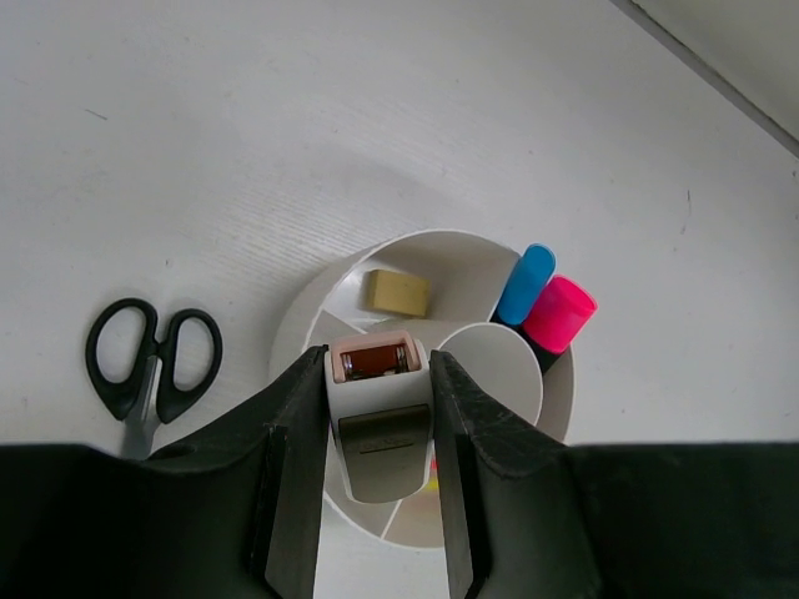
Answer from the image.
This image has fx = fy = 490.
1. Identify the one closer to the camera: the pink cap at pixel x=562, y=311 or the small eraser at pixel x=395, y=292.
The pink cap.
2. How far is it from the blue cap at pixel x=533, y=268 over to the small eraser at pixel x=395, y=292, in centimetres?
8.1 centimetres.
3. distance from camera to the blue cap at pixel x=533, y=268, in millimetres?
225 millimetres.
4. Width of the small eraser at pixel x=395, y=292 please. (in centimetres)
2.2 centimetres.
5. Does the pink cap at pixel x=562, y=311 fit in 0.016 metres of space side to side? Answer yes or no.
No.
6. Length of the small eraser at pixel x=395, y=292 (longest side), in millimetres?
34 millimetres.
